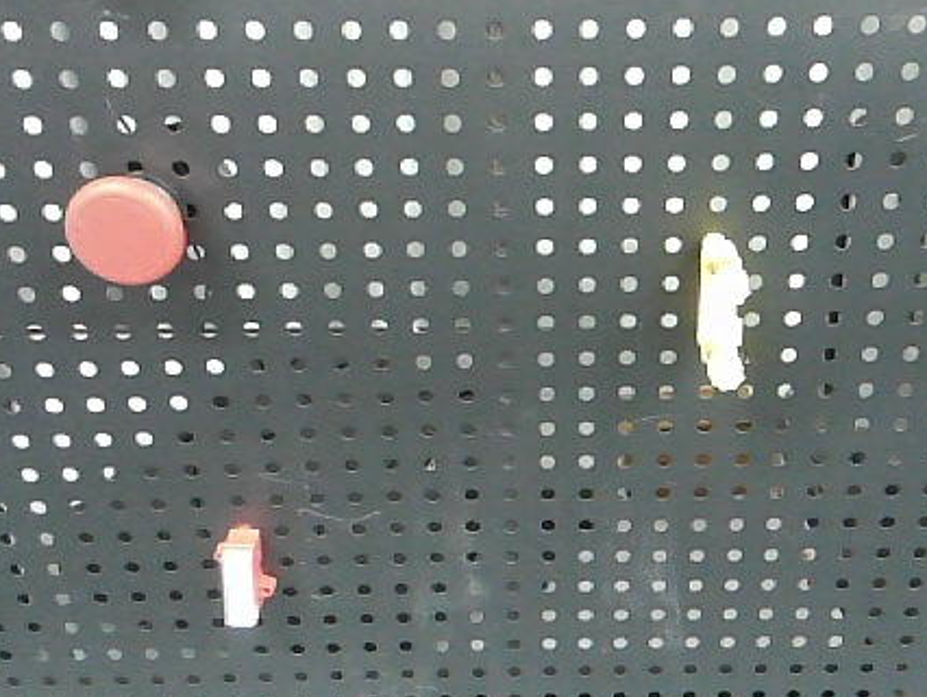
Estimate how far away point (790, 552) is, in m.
0.456
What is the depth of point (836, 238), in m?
0.395
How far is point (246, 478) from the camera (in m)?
0.434
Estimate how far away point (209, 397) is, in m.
0.416
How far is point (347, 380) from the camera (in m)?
0.415
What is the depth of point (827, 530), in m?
0.452
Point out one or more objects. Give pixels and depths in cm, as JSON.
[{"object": "red white connector block", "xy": [246, 582], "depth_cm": 43.8}, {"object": "black perforated pegboard panel", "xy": [377, 321], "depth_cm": 40.5}, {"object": "yellow terminal block", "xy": [721, 327], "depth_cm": 36.7}]
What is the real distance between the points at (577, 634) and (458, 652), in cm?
5.4
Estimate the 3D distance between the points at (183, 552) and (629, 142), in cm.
25.3
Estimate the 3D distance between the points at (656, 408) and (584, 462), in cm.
3.8
